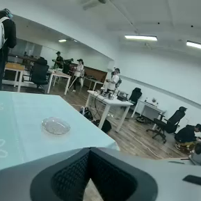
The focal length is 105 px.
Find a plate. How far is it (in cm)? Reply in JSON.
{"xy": [55, 126], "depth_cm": 57.3}
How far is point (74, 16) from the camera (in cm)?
312.9
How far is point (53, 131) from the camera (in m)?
0.530
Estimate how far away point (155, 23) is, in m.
2.676
